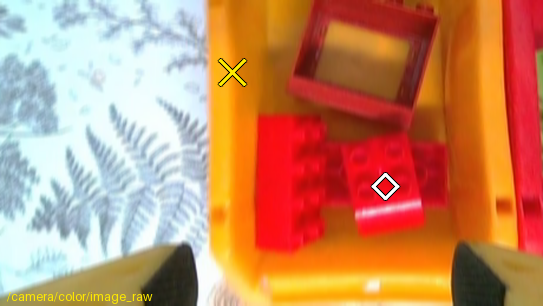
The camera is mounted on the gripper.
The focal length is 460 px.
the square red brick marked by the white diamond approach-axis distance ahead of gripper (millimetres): 104
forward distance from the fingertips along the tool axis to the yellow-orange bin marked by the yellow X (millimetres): 107
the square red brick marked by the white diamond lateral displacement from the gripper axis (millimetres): 30 right
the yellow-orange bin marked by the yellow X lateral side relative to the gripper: left
